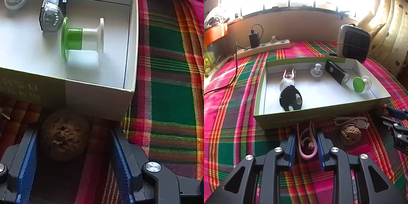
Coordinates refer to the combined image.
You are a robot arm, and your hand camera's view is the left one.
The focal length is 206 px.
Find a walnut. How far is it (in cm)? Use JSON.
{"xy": [65, 135], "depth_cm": 10.9}
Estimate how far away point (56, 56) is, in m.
0.17
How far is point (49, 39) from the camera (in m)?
0.18
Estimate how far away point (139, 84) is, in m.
0.15
